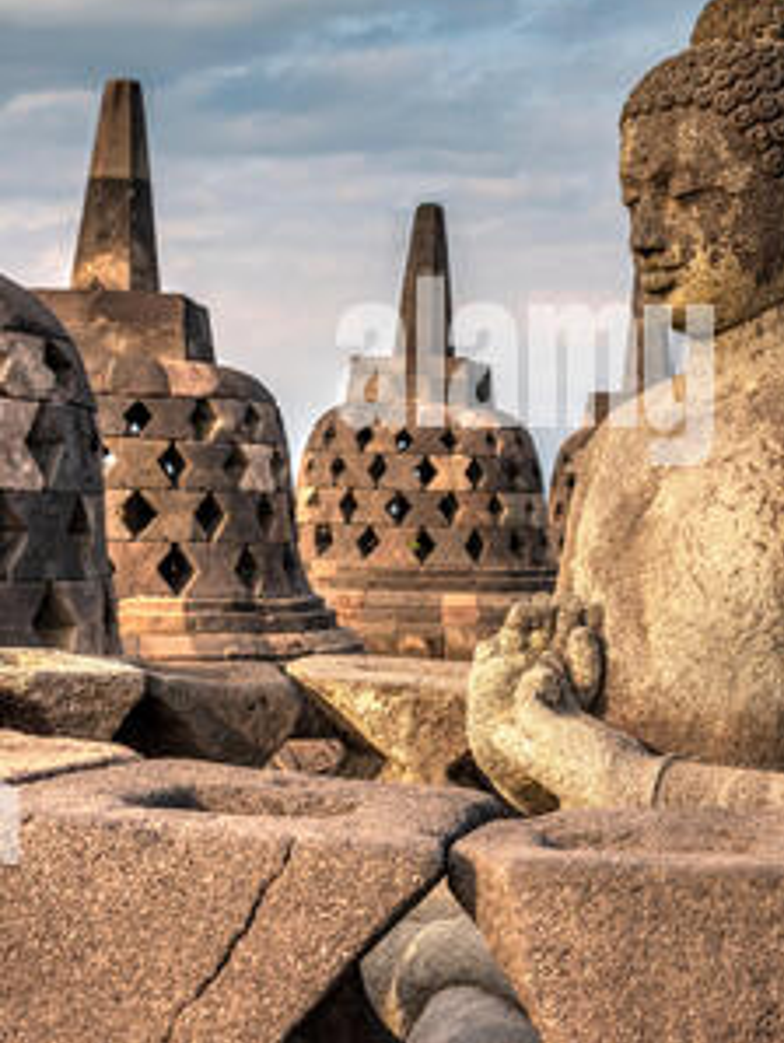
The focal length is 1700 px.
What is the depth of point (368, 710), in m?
3.230
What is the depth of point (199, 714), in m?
3.184
